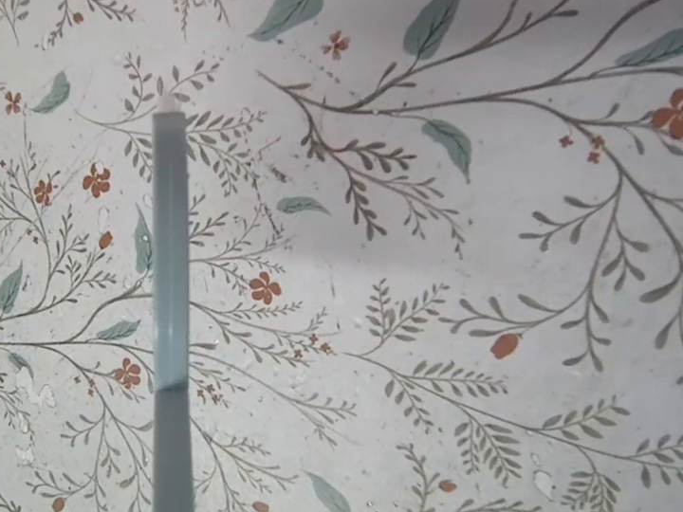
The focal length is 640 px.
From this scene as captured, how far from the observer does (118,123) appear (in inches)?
12.18

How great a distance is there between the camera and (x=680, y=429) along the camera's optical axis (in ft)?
0.863

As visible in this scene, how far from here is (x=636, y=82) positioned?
26.2cm

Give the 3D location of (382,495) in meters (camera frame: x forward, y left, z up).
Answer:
(0.288, -0.016, -0.099)

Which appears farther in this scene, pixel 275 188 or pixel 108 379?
pixel 108 379

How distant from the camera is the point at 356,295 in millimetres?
287

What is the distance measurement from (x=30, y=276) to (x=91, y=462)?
0.103 meters

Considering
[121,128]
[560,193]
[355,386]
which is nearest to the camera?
[560,193]

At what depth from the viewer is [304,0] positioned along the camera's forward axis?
0.287 meters

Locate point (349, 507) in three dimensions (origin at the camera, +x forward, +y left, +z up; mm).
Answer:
(291, -1, -107)

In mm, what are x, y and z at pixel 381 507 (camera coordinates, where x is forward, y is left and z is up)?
(288, -15, -105)

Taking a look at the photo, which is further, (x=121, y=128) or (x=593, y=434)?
(x=121, y=128)

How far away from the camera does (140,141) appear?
0.307 metres

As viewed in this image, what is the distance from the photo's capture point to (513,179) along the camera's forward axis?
27.2 centimetres

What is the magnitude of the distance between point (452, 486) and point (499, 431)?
2.9 centimetres

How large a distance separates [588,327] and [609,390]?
2.3cm

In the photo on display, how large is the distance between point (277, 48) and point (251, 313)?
0.365ft

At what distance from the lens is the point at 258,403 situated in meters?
0.300

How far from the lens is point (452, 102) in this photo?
275 millimetres

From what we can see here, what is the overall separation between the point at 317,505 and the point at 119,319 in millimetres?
131

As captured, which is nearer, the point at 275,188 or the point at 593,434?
the point at 593,434

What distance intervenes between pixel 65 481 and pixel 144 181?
0.544ft

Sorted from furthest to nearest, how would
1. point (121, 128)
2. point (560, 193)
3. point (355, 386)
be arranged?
1. point (121, 128)
2. point (355, 386)
3. point (560, 193)
